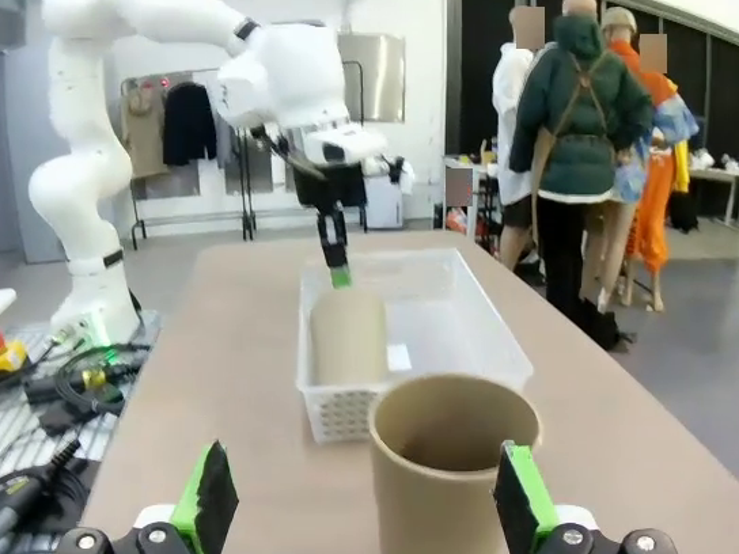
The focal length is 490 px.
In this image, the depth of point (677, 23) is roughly 400.7 cm.
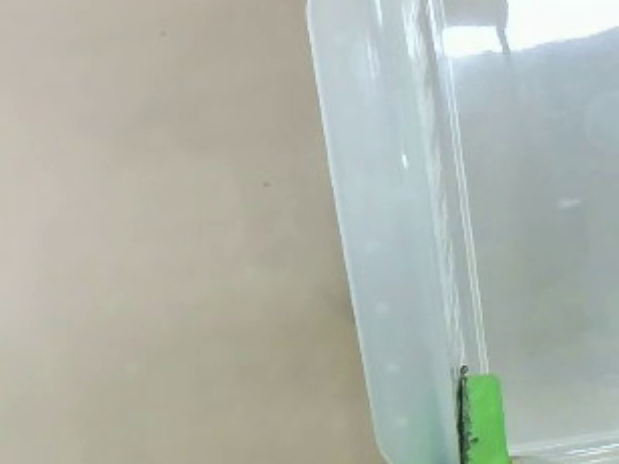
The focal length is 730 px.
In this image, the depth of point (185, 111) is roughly 20.6 cm.
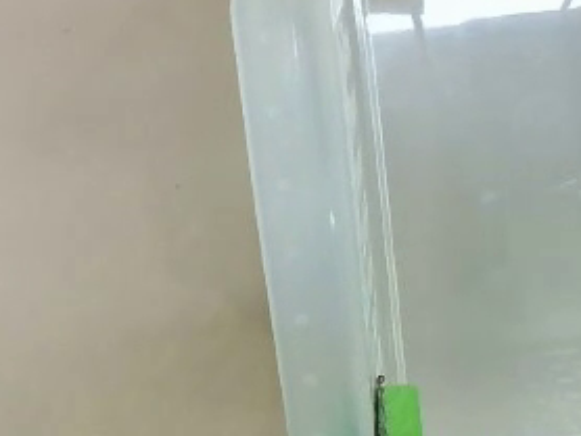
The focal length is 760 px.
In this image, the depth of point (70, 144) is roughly 20.6 cm.
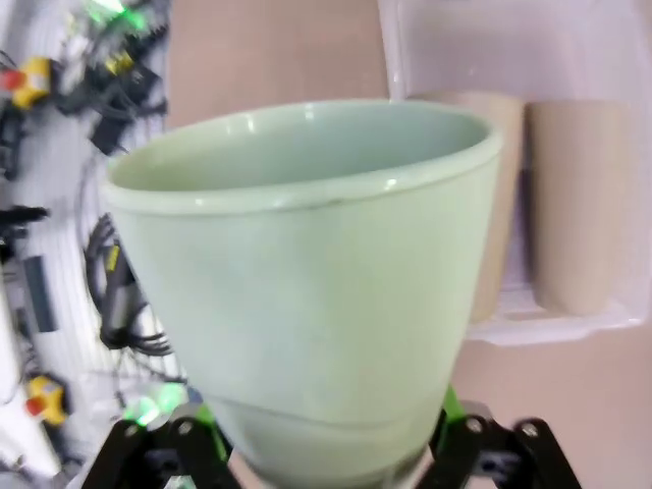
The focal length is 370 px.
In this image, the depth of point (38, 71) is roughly 44.5 cm.
